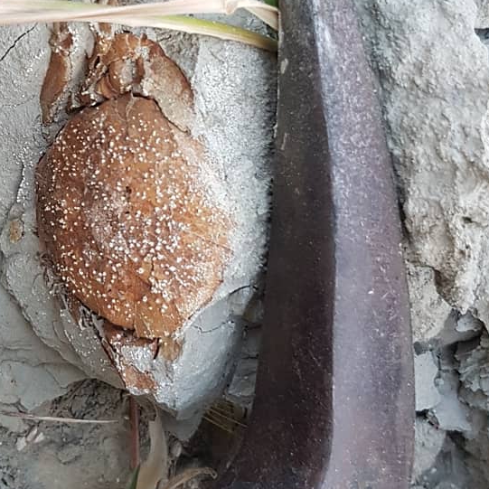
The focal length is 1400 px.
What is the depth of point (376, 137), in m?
0.214
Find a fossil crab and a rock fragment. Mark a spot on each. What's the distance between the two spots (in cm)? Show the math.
Fossil crab: at (132, 202), depth ~ 21.4 cm
Rock fragment: at (448, 155), depth ~ 21.5 cm
Gap across the image ~ 4.9 cm
Depth gap = 21.5 - 21.4 = 0.1 cm
Total distance = sqrt(gap across the image**2 + depth gap**2) = sqrt(4.9**2 + 0.1**2) = 4.9 cm
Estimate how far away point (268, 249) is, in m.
0.222
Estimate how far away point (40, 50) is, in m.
0.225
